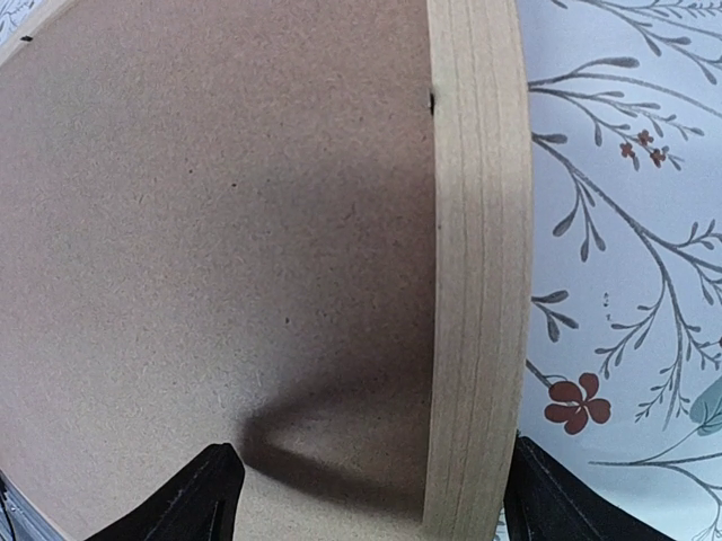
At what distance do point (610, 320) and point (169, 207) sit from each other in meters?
0.127

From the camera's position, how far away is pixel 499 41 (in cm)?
7.2

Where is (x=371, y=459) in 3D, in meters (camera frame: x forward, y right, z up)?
(0.099, 0.002, -0.053)

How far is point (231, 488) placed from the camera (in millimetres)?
89

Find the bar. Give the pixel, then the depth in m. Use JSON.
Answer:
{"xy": [474, 282], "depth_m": 0.079}

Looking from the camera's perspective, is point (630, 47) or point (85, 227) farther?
point (85, 227)

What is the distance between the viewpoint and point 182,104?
0.101 metres

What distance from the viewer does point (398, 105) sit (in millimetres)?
87

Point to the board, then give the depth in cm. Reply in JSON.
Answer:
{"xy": [203, 225], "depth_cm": 10.3}

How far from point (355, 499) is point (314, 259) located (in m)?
0.073

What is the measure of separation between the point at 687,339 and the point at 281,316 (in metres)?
0.110

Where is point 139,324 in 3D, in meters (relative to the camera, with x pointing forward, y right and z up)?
(0.114, -0.075, -0.019)

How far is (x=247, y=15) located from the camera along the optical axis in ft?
0.306

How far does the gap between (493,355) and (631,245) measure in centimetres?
4.5

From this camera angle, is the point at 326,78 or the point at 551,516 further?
the point at 326,78

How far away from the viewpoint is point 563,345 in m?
0.087

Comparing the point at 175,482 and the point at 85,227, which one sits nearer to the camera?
the point at 175,482

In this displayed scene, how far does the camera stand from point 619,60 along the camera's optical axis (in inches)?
2.85

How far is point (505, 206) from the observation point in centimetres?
7.5
